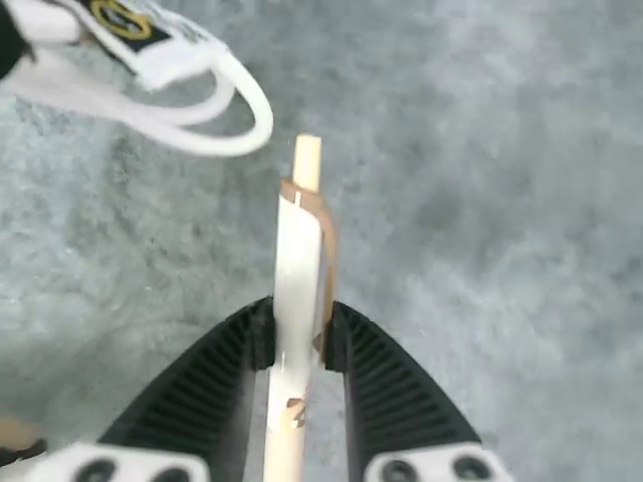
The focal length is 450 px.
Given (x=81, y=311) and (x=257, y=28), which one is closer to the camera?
(x=257, y=28)

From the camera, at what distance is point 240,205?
0.559ft

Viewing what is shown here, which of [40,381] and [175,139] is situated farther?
[40,381]

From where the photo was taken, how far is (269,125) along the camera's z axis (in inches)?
6.34

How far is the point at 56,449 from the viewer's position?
0.690 feet

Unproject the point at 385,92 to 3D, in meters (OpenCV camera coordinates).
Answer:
(0.019, -0.051, 0.156)

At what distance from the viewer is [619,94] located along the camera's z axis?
6.14 inches

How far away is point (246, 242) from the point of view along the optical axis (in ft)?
0.574

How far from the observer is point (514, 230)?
172 mm

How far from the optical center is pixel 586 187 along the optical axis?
166 millimetres

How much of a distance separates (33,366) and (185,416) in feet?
0.496

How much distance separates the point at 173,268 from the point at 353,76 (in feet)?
0.327

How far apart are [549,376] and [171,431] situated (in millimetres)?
166

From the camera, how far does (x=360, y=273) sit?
0.587 feet

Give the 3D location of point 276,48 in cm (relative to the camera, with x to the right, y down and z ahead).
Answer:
(-1.9, -6.5, 15.4)

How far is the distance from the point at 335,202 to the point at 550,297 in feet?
0.308

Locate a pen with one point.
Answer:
(299, 232)
